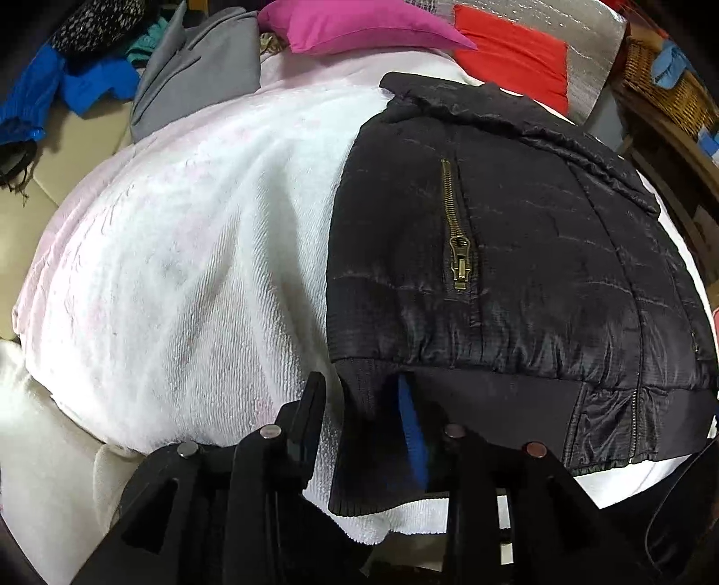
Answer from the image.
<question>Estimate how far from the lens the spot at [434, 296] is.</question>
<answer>around 128 mm</answer>
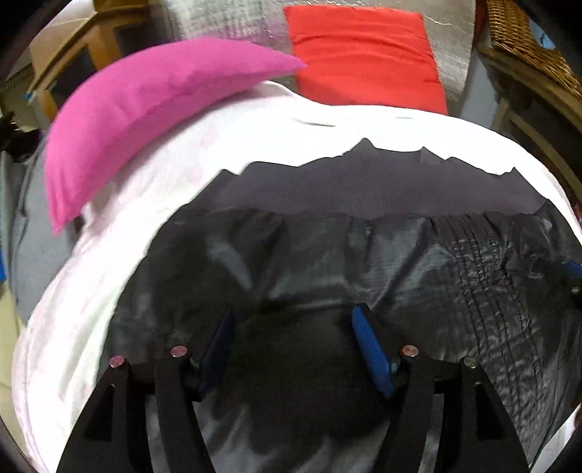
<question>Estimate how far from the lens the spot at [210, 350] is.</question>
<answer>around 76 mm</answer>
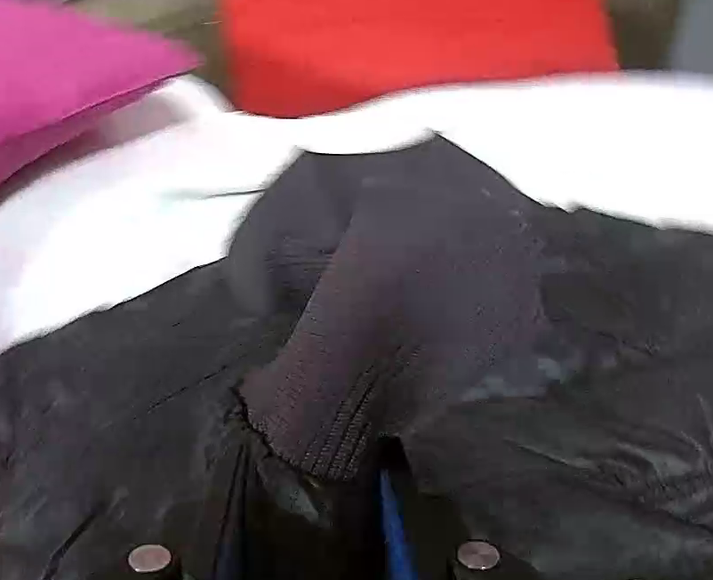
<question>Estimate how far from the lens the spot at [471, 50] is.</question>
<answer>around 464 mm</answer>
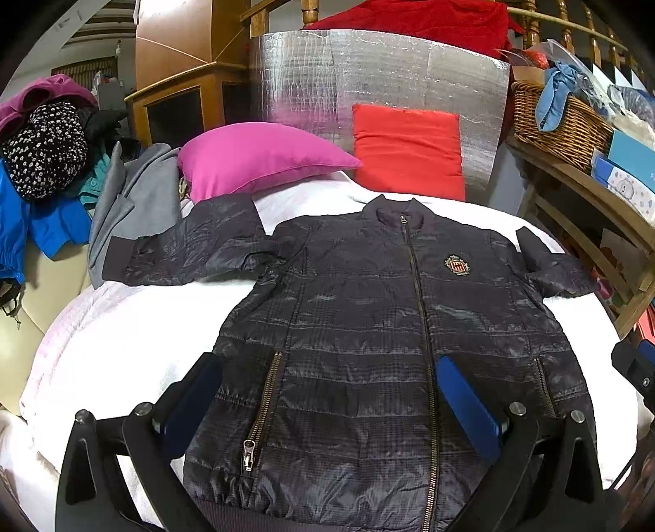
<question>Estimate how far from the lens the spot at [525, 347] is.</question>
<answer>around 258 mm</answer>
